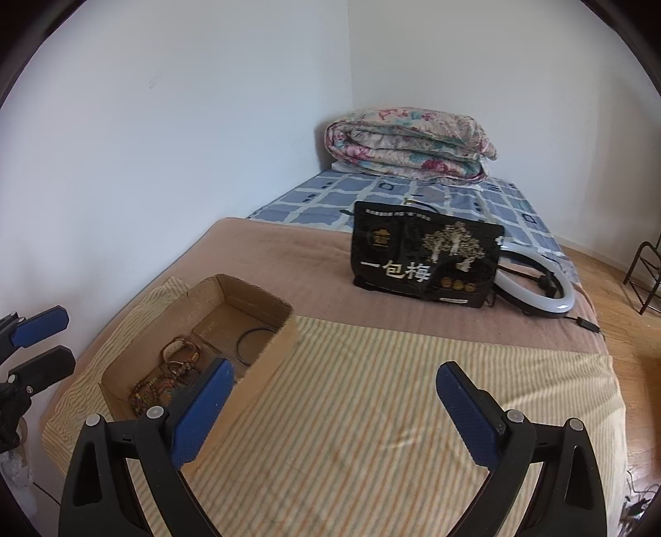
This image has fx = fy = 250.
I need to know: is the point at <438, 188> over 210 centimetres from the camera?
no
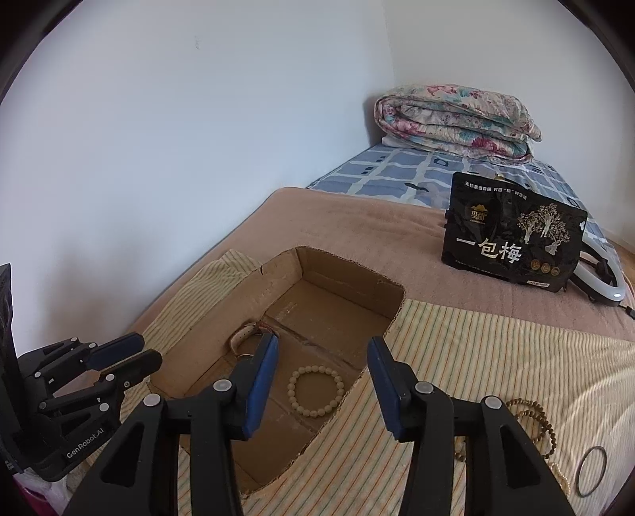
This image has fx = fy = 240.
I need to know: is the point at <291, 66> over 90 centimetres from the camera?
no
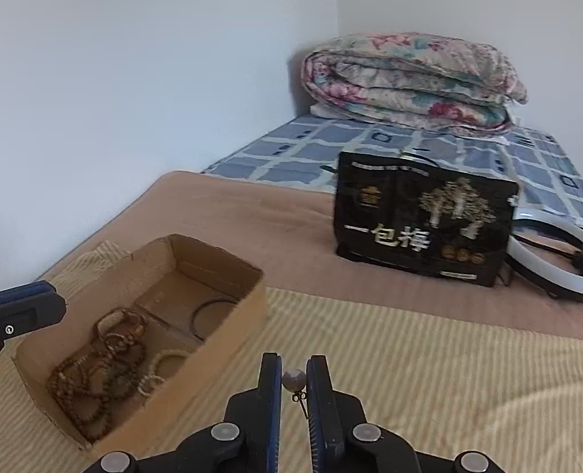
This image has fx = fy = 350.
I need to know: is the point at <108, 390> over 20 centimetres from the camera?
yes
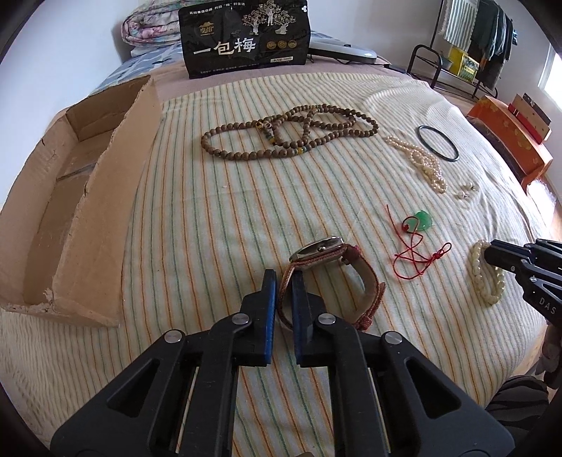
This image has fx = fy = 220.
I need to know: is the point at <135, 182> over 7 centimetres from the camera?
yes
